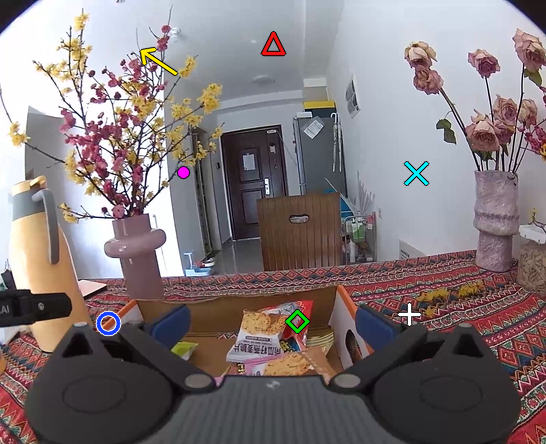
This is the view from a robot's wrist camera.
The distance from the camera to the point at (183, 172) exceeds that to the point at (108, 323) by 2.76 m.
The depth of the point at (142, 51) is 1.85 m.
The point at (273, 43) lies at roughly 2.23 m from the camera.
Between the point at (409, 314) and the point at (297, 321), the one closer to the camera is the point at (297, 321).
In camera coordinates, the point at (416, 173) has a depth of 1.13 m.
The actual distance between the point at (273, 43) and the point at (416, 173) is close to 2.35 m.
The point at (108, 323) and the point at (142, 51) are 2.96 m apart.
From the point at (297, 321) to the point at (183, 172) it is 3.18 m.
